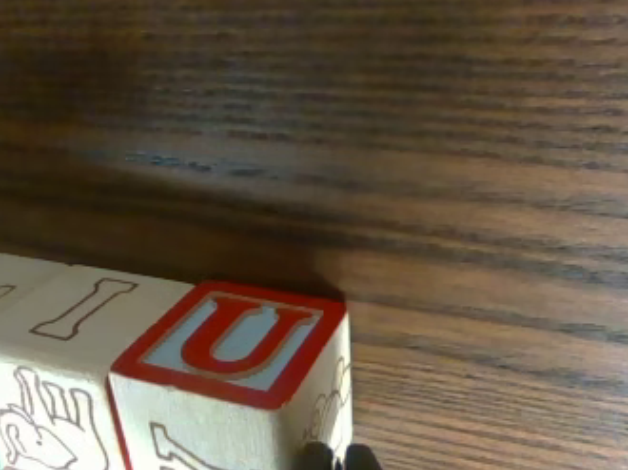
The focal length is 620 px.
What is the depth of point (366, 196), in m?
0.101
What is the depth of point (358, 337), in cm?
11.3
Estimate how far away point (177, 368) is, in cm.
9.5
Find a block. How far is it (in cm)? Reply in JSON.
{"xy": [231, 381], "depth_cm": 9.2}
